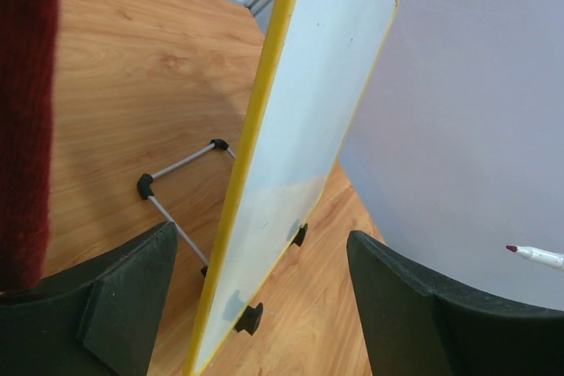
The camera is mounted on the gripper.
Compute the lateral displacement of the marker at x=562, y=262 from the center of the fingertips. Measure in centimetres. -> Right by 17.8 centimetres
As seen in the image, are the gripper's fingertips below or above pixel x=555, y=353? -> Above
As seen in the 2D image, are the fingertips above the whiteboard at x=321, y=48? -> No
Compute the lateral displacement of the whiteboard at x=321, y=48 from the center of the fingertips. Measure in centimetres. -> Right by 2.9 centimetres
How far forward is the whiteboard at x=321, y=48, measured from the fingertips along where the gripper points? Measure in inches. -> 3.3 inches
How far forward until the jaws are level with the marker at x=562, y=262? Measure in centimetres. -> 1.7 centimetres
